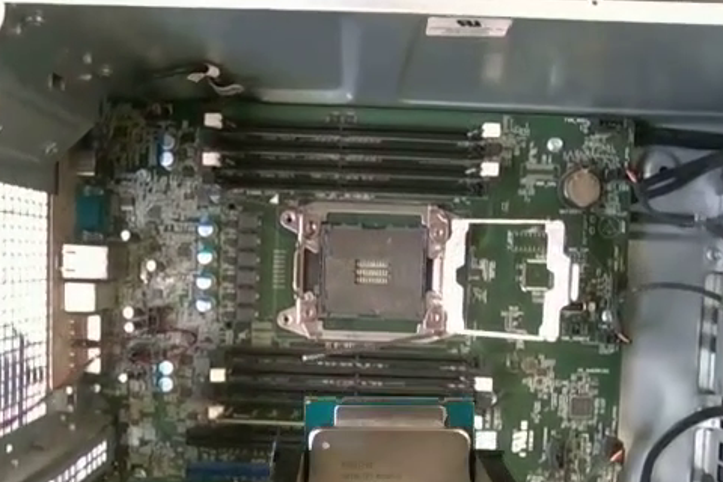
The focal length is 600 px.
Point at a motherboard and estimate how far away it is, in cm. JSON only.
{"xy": [320, 250], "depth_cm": 32.9}
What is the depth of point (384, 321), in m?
0.33
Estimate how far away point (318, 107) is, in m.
0.33
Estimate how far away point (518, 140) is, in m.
0.33
